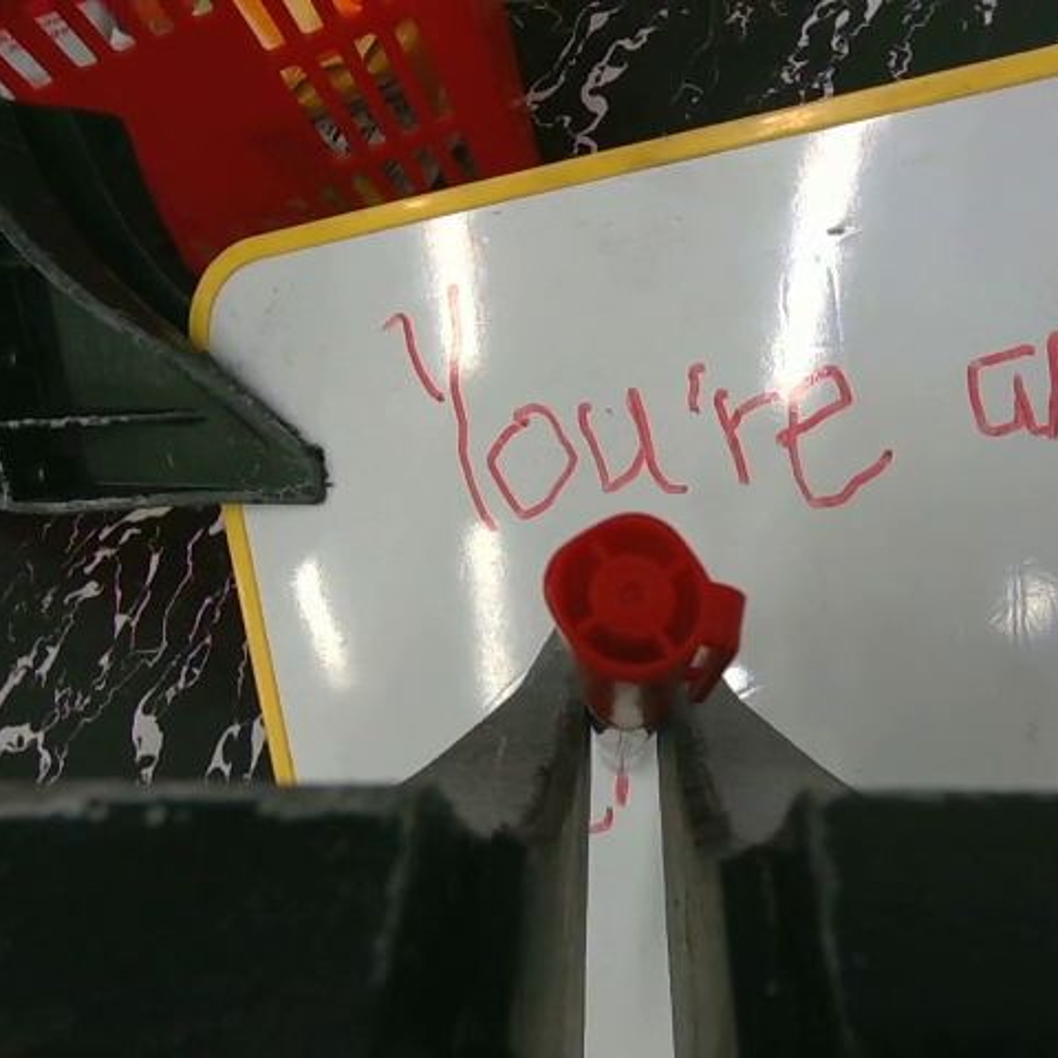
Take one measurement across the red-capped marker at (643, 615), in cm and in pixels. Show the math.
True size ≈ 1.3 cm
Endpoints: (573, 655), (709, 578)
Size in the image = √((709 - 573)² + (655 - 578)²) = 156 px
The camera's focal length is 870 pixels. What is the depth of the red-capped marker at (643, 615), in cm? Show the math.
Distance = focal length · true size / size in the image = 870 · 1.3 / 156 = 7.2 cm
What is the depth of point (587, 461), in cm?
21.3
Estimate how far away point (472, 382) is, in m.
0.218
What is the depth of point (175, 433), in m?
0.226
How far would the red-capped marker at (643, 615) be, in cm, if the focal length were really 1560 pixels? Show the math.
Distance = focal length · true size / size in the image = 1560 · 1.3 / 156 = 13.0 cm
